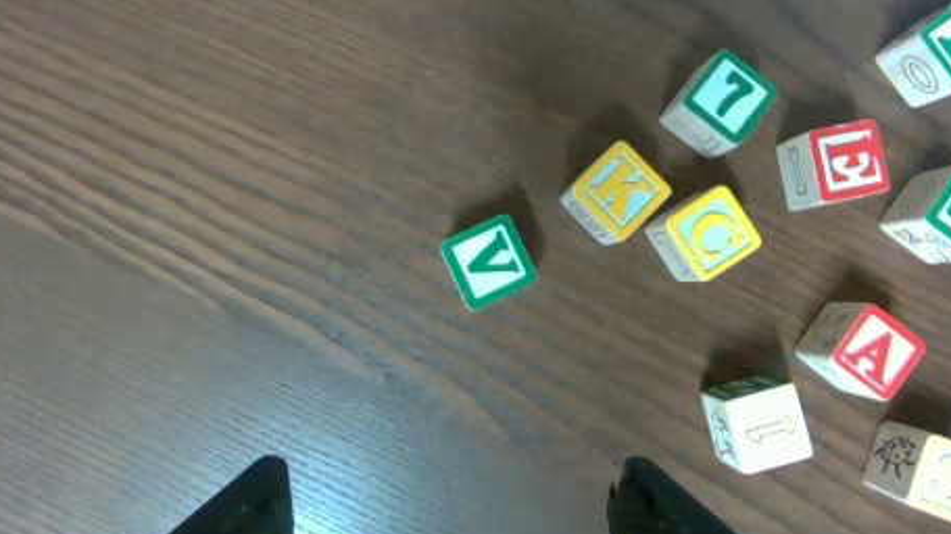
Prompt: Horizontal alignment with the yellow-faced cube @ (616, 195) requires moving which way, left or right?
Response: Should be right.

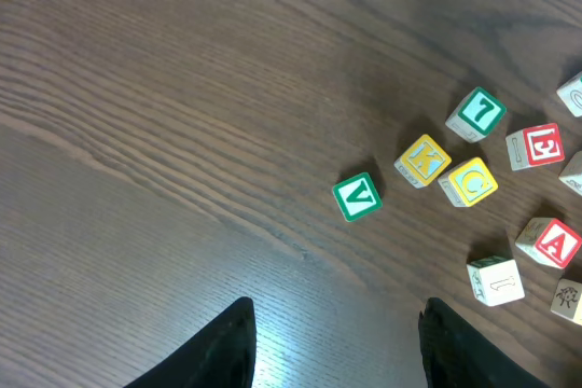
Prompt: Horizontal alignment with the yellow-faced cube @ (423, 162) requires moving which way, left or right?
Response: Should be right.

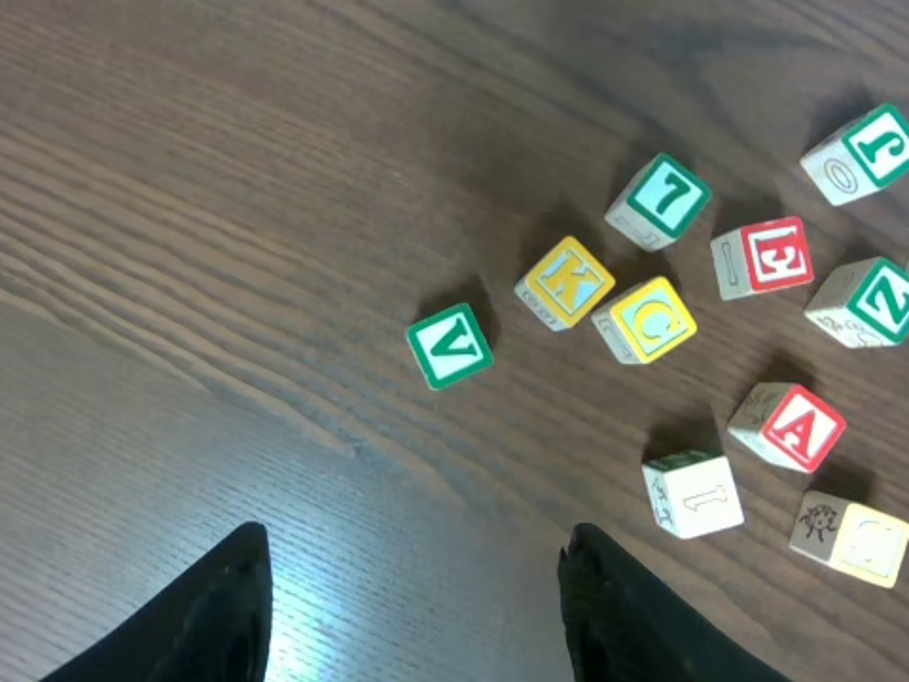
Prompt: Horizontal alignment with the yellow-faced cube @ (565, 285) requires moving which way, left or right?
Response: Should be right.

